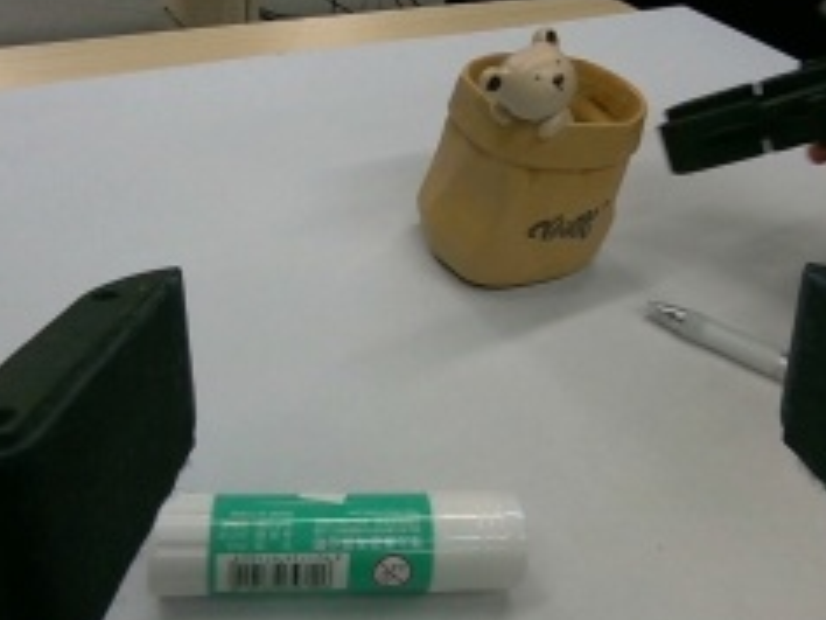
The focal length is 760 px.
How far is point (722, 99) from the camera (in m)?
0.329
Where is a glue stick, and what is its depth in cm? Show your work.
Pixel: (407, 541)
Opposite edges: (336, 495), (336, 593)
Size in pixels = 593 - 495 = 98 px
Real size: about 2.4 cm
Depth = focal length * real size / size in pixels = 760 * 2.4 / 98 = 18.6 cm
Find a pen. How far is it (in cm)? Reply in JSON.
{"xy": [712, 334], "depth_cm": 30.6}
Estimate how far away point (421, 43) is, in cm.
52.3
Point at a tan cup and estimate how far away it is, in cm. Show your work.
Pixel: (519, 190)
Opposite edges: (443, 143), (612, 200)
Size in pixels = sqrt((612 - 443)^2 + (200 - 143)^2) = 178 px
Real size: about 7.2 cm
Depth = focal length * real size / size in pixels = 760 * 7.2 / 178 = 30.7 cm
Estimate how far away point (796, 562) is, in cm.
23.5
